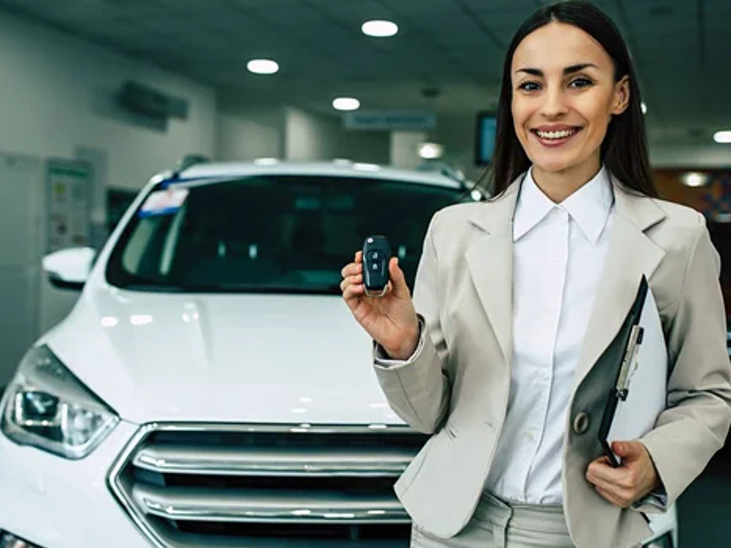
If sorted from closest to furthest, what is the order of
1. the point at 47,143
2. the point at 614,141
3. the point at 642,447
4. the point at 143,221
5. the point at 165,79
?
the point at 642,447, the point at 614,141, the point at 143,221, the point at 47,143, the point at 165,79

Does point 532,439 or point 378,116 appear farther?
point 378,116

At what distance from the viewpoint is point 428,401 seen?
1.25 m

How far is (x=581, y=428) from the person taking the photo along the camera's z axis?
1.11 meters

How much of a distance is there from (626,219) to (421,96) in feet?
42.6

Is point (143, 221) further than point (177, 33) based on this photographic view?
No

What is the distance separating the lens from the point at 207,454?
1895 mm

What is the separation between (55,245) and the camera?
9283 millimetres

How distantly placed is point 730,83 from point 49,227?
913 cm

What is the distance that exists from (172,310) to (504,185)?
1.32m

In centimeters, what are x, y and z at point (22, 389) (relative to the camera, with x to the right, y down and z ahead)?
(-82, 28, 216)

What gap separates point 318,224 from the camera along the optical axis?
311 centimetres

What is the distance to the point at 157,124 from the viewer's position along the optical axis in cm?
1139

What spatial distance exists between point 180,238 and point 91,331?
2.86ft

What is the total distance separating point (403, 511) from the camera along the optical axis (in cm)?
189

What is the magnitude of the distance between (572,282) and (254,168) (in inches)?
86.0

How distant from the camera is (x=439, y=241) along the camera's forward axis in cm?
134

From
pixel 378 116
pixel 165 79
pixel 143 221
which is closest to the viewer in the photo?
pixel 143 221

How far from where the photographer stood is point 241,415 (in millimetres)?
1908

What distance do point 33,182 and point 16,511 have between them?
25.0 feet

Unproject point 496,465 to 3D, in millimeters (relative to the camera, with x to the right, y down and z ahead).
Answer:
(180, 263, 1245)

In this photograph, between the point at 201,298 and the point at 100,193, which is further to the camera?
the point at 100,193

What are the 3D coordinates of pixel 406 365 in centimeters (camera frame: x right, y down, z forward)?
(5, 12, 119)
